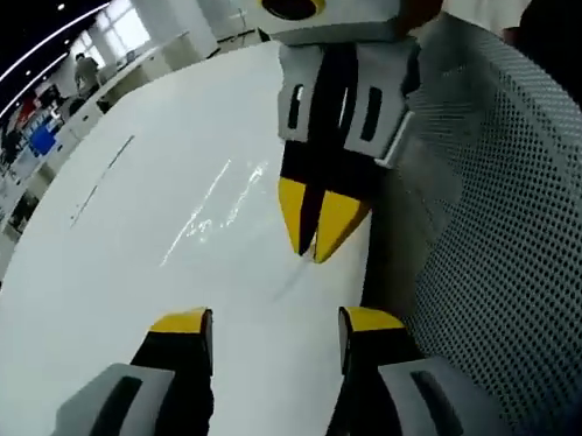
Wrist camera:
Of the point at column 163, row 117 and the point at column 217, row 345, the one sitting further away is the point at column 163, row 117.
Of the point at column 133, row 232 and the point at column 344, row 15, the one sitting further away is the point at column 133, row 232.
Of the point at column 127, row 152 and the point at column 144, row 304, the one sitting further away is the point at column 127, row 152.
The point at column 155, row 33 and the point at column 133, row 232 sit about 4.479 m from each other.
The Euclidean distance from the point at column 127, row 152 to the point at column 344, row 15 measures 0.589 m.
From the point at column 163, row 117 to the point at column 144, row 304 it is 0.487 m.
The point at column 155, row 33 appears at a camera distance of 2.820 m.
